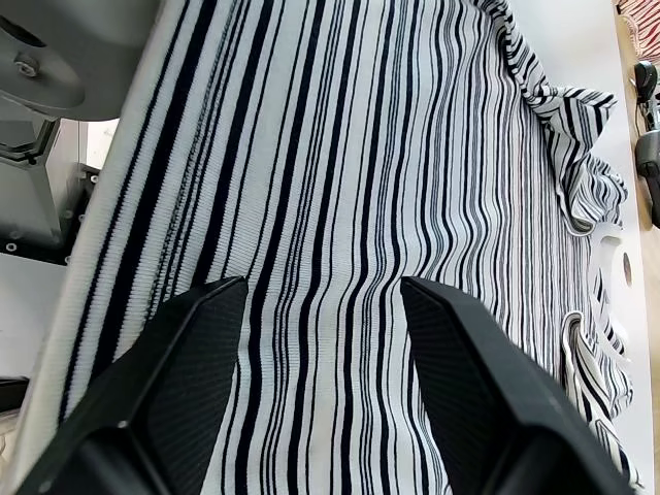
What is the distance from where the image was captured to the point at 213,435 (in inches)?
3.05

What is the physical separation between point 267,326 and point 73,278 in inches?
2.39

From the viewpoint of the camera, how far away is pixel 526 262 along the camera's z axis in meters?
0.237

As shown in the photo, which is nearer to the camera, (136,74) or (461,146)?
(136,74)

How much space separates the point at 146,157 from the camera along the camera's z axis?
0.094 metres

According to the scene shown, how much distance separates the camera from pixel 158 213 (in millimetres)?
95

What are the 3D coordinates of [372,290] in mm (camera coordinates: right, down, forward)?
(21, 11, 143)

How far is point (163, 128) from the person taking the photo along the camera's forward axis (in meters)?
0.097

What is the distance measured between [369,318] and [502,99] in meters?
0.211

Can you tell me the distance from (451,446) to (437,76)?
0.200 metres

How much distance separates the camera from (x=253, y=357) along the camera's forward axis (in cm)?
11.5

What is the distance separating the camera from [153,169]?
94mm

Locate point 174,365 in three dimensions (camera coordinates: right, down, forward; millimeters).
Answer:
(-29, 19, 61)

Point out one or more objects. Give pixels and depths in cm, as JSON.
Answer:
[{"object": "striped cloth", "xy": [340, 206], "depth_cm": 14.1}]

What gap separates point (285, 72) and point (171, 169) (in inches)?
2.58

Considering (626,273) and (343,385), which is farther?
(626,273)

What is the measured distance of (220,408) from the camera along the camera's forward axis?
0.264 feet

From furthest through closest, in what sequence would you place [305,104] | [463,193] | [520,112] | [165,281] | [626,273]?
1. [626,273]
2. [520,112]
3. [463,193]
4. [305,104]
5. [165,281]
